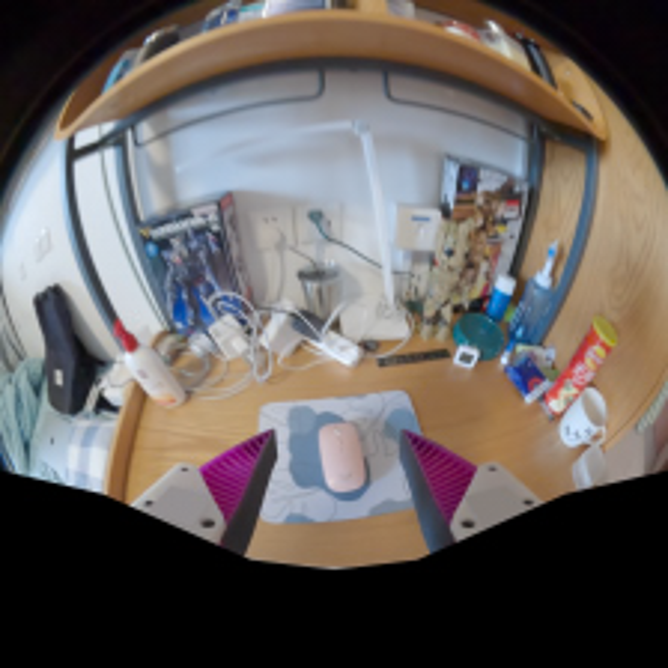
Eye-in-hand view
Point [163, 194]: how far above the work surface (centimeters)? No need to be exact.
35 centimetres
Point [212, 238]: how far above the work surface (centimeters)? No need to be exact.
24 centimetres
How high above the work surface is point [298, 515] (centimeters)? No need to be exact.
0 centimetres
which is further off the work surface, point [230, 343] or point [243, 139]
Point [243, 139]
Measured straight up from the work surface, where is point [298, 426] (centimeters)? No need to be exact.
0 centimetres
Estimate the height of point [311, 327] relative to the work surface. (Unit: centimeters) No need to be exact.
9 centimetres
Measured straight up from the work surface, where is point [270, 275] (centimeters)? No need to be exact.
10 centimetres
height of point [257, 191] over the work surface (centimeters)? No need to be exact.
30 centimetres
